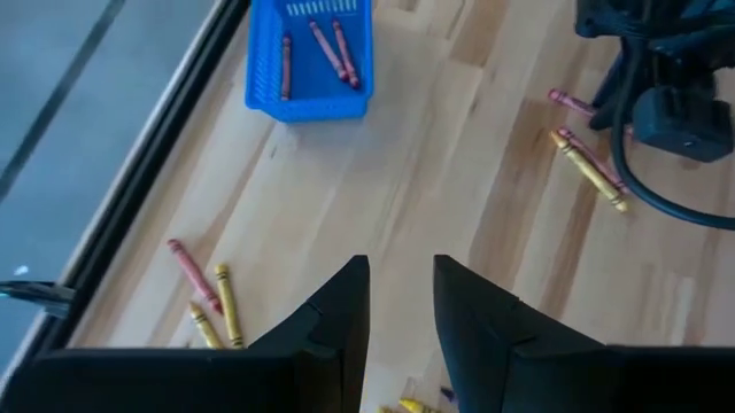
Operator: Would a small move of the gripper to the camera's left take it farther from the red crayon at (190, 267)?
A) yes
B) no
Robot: B)
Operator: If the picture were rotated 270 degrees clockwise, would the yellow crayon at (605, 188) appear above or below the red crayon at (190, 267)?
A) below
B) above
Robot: B)
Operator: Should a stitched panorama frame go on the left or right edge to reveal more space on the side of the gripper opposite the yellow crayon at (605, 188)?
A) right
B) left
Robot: B)
